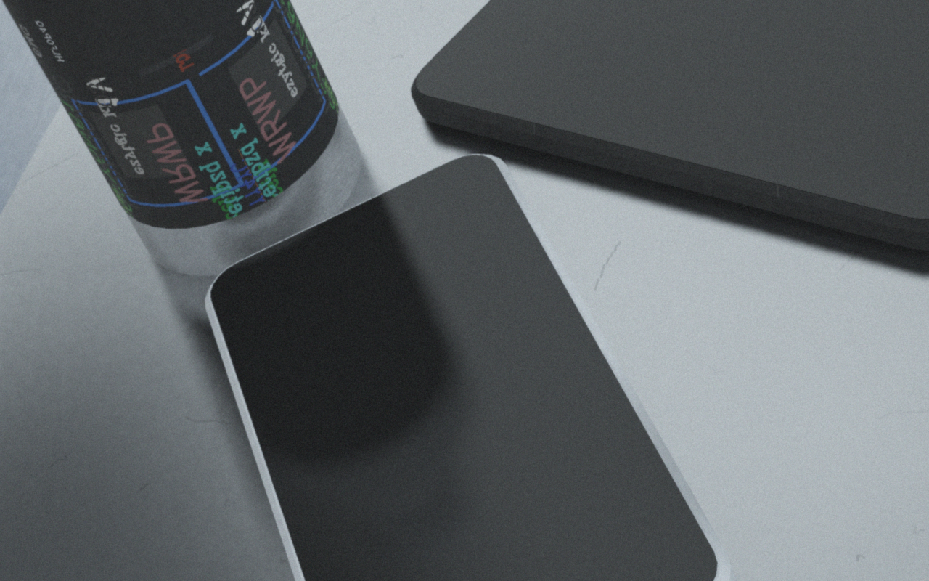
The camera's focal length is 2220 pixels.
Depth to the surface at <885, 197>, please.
roughly 44.5 cm

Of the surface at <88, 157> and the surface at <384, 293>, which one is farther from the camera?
the surface at <88, 157>

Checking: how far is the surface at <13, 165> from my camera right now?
roughly 182.0 cm

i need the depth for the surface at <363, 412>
roughly 45.1 cm

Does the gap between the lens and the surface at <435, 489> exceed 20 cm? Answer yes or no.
yes

